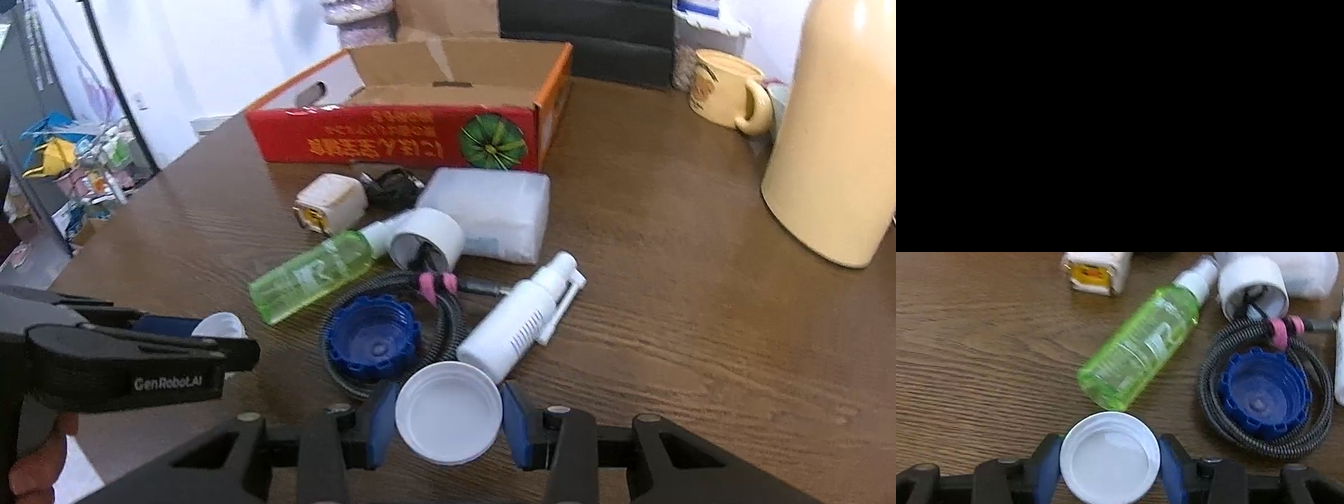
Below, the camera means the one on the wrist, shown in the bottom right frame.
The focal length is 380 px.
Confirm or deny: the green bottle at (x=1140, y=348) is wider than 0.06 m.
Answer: No
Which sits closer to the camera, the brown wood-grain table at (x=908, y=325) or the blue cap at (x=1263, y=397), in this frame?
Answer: The blue cap sits closer.
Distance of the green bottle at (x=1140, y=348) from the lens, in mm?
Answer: Approximately 207 mm.
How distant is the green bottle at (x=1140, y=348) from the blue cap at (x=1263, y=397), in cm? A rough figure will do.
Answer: It comes to 8 cm.
